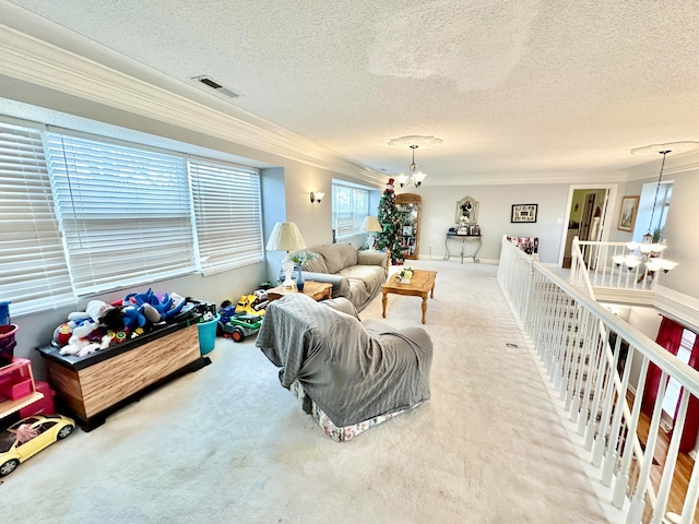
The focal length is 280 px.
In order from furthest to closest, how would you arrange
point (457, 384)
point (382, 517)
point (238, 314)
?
point (238, 314) > point (457, 384) > point (382, 517)

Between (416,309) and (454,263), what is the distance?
4012mm

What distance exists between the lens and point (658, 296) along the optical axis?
4.50 metres

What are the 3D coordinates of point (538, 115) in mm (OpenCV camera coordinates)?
(1813, -1405, 2711)

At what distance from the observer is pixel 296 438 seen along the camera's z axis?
1.86 metres

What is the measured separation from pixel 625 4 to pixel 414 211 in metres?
7.18

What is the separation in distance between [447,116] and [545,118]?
98cm

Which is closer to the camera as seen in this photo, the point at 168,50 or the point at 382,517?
the point at 382,517

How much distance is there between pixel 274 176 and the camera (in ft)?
13.3

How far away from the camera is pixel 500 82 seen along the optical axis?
80.0 inches

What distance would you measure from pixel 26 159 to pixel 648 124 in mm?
5487

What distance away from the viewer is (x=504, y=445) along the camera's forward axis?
71.1 inches

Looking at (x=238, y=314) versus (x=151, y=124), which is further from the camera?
(x=238, y=314)

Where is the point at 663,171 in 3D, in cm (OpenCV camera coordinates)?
(549, -158, 496)

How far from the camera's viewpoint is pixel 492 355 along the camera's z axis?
2.94 meters

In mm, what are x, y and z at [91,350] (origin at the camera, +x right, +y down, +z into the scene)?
(-1785, 615, 1958)

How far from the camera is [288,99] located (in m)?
2.42

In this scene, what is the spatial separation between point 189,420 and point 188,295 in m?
1.59

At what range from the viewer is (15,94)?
1646 millimetres

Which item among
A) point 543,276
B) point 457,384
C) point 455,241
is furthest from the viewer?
point 455,241

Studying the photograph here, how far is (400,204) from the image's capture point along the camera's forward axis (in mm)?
8469

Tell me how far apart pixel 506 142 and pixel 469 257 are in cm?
475

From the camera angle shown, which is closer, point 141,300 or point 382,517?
point 382,517
